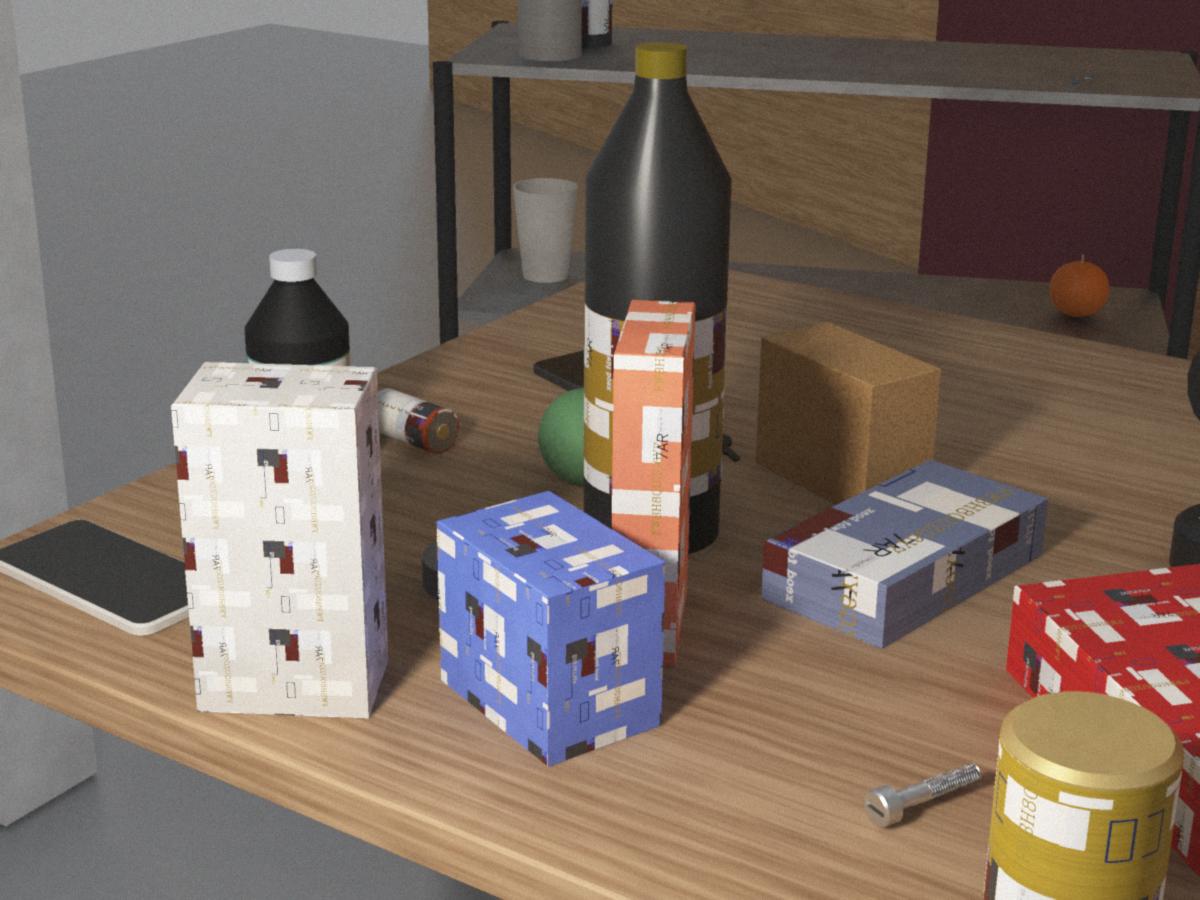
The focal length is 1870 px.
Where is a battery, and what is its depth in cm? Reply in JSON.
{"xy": [416, 421], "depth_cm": 131.4}
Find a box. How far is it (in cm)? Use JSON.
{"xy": [283, 538], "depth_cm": 95.2}
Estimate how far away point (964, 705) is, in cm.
100.9
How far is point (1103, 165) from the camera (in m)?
3.460
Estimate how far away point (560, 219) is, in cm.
220.5
